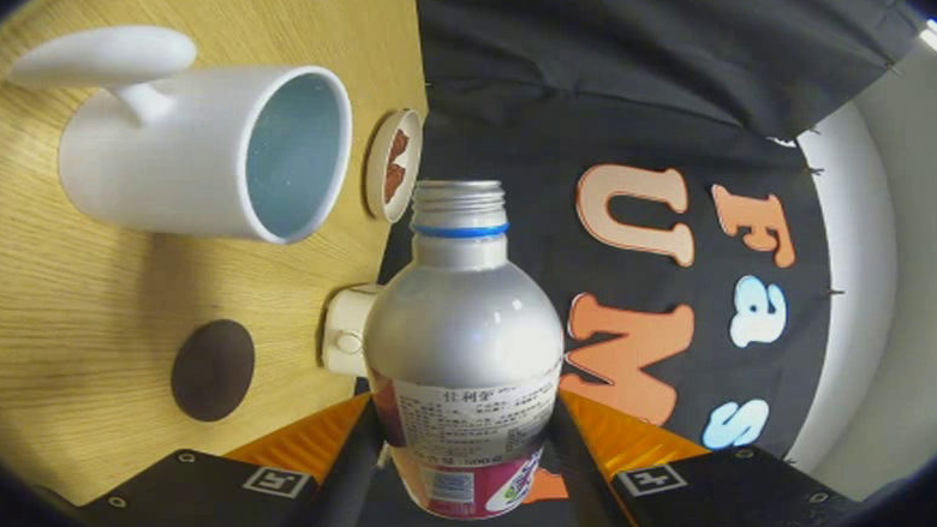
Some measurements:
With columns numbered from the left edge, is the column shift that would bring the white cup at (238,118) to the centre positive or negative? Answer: positive
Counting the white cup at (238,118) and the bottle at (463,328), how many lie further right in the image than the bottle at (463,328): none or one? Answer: none
